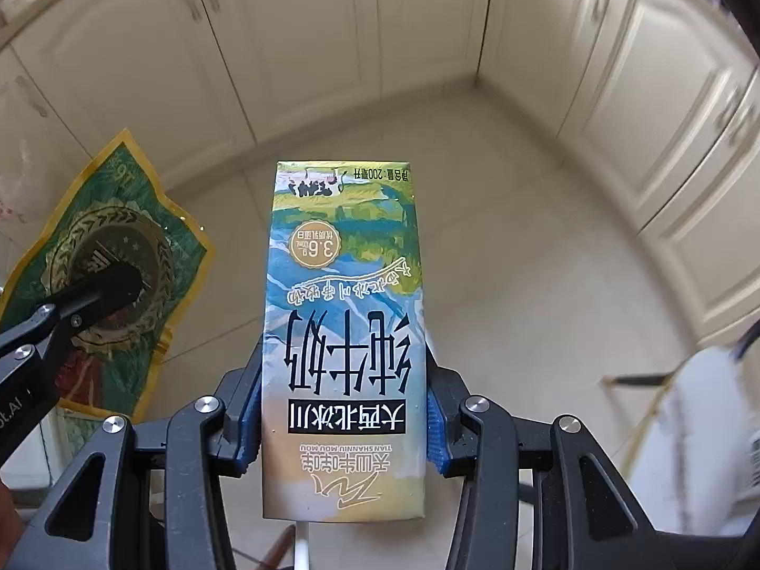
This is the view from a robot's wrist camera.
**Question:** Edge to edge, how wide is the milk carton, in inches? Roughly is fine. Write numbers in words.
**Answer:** Two inches.

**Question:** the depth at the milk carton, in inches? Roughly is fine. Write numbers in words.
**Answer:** Four inches.

